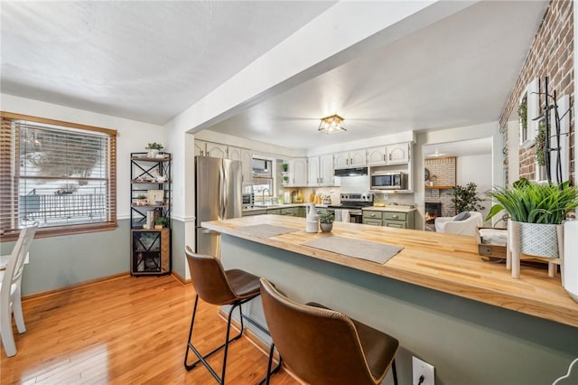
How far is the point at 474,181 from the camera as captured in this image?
6973 millimetres

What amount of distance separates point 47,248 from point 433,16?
4335mm

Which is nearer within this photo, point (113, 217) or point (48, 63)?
point (48, 63)

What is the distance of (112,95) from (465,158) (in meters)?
9.10

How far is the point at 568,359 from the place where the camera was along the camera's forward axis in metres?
0.72

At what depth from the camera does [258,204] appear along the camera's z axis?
520cm

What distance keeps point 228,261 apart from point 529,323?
2.09 metres

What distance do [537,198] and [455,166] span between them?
8130 mm

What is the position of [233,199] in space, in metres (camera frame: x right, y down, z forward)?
(-0.94, 0.11, 3.67)

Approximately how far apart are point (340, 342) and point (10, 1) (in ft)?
7.95

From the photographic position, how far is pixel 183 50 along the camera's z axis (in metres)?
1.71

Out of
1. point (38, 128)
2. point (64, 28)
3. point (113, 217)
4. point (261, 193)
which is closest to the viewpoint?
point (64, 28)

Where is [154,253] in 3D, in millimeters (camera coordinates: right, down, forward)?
(-2108, 958, 3420)

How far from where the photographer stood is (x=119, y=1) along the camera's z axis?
1.27m

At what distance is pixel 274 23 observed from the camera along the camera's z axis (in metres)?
1.44

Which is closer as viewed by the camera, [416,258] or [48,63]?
[416,258]

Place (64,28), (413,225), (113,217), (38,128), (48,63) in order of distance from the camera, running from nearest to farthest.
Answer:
1. (64,28)
2. (48,63)
3. (38,128)
4. (113,217)
5. (413,225)

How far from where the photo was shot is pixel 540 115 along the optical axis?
1.36 m

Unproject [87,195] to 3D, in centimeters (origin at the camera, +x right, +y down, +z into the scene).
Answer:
(-282, 4, 304)

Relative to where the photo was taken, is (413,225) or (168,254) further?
(413,225)

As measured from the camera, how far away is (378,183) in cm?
442

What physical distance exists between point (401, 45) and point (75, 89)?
321 centimetres

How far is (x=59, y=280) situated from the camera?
2.77 meters
